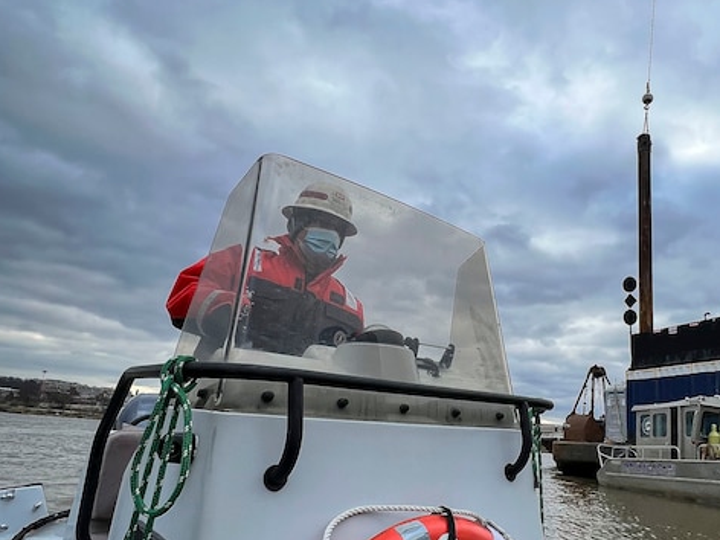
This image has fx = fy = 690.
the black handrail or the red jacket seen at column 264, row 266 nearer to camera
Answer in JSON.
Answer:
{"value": "black handrail"}
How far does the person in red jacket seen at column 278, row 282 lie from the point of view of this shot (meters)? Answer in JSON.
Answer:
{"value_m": 1.80}
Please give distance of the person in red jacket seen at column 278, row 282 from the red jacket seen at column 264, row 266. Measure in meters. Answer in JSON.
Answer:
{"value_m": 0.06}
